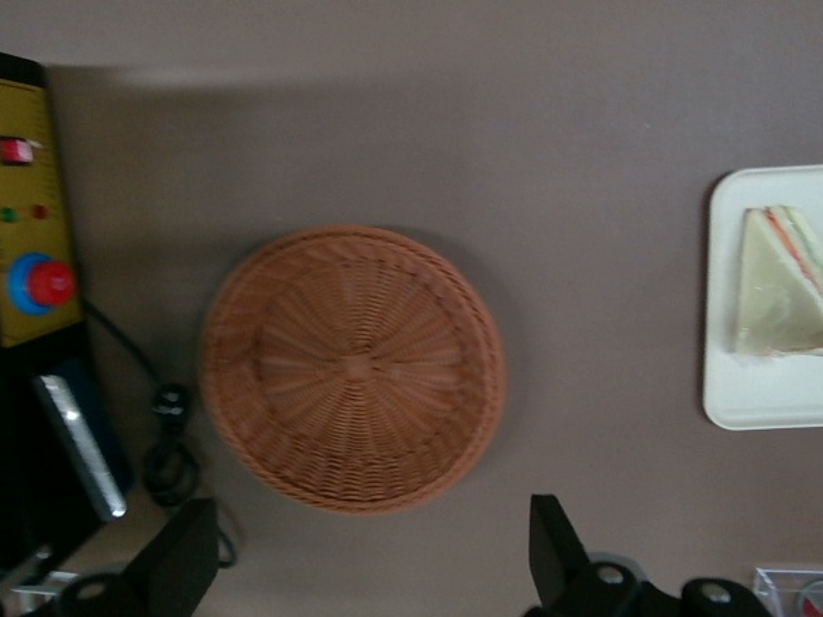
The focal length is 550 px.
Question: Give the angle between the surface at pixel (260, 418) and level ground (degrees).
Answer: 49°

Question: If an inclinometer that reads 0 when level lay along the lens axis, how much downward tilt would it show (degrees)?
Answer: 75°

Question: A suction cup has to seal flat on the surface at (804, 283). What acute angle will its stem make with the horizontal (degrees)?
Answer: 86°

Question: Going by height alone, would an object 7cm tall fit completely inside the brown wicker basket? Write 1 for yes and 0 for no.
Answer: 0

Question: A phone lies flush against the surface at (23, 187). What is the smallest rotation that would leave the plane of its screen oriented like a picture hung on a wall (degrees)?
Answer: 4°

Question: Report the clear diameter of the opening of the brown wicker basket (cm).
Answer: 27cm

